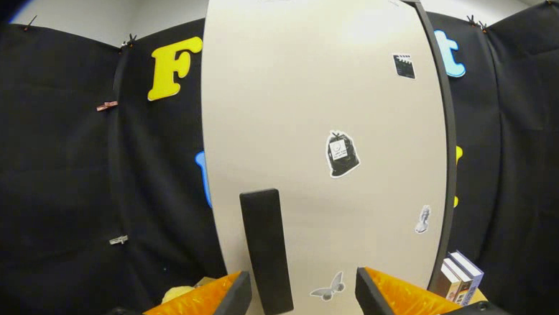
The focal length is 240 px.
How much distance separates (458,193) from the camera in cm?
71.8

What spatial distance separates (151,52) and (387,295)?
1.184m

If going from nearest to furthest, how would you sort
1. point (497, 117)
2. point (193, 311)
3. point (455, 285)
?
point (193, 311)
point (455, 285)
point (497, 117)

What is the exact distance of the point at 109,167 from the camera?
82.8 cm

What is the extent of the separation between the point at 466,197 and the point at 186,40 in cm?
137.9

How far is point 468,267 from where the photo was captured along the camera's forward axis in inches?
15.87

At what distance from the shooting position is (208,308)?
0.091 metres

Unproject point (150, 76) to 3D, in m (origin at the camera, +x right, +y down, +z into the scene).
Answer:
(-0.562, -0.407, 0.855)

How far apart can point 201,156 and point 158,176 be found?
0.698 feet

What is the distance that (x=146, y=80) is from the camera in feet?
2.810

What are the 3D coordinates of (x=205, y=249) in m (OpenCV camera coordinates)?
(-0.302, 0.406, 0.833)

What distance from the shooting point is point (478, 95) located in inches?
26.25

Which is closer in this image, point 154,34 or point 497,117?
point 497,117

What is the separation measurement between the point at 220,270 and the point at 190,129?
640 millimetres

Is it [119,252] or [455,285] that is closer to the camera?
[455,285]

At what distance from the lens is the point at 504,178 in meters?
0.642

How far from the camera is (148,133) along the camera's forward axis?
85.7cm
